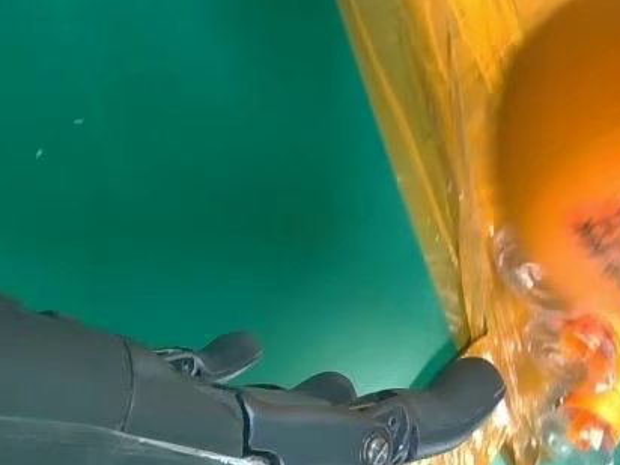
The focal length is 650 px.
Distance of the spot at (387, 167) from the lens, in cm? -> Its depth is about 31.6 cm.
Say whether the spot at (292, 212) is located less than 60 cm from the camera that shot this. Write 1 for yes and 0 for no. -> 1
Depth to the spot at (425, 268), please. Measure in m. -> It's roughly 0.358 m from the lens.
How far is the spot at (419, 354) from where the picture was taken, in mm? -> The camera is 379 mm from the spot at (419, 354).
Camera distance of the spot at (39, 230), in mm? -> Estimated at 218 mm.
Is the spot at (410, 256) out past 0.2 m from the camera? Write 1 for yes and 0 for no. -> 1
